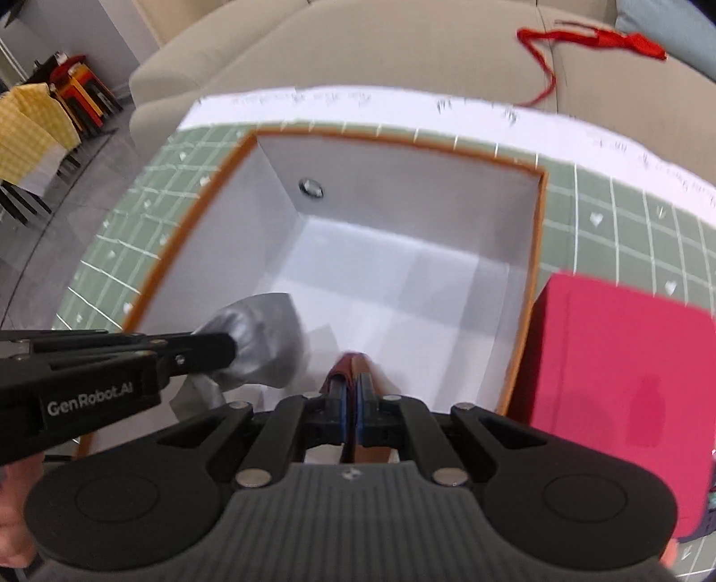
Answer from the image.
Please give distance of the surface at [239, 74] from the surface at [101, 142].
(A) 92.9cm
(B) 190.4cm
(B)

What's the camera depth reading for the surface at [127, 178]?
(A) 127.0cm
(B) 224.5cm
(A)

Estimate the distance between the camera and the surface at [452, 258].
(A) 54.1cm
(B) 26.4cm
(C) 12.9cm
(B)

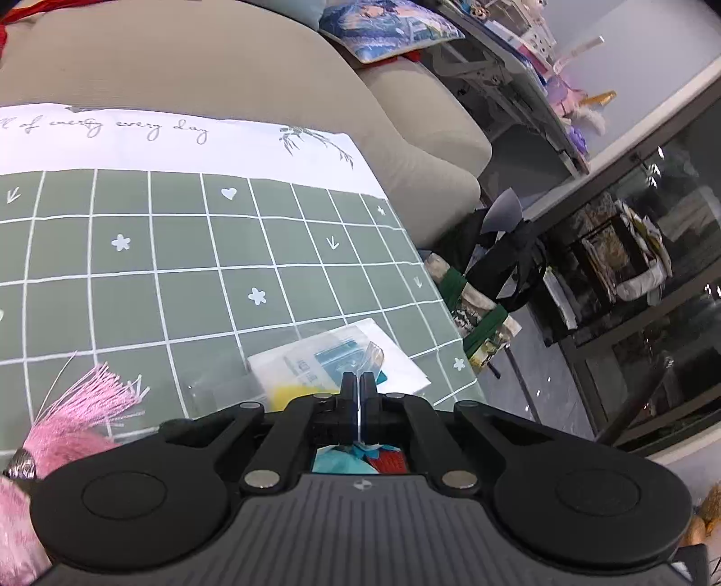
Please give distance of the surface at [187, 200] from the surface at [514, 49].
(A) 155.2cm
(B) 89.4cm
(B)

What's the camera depth reading for the surface at [563, 238]?
(A) 252.6cm
(B) 599.4cm
(C) 389.1cm
(D) 164.0cm
(D)

Estimate the distance between the camera and the surface at [362, 107].
(A) 88.3cm
(B) 32.9cm
(C) 53.9cm
(C)

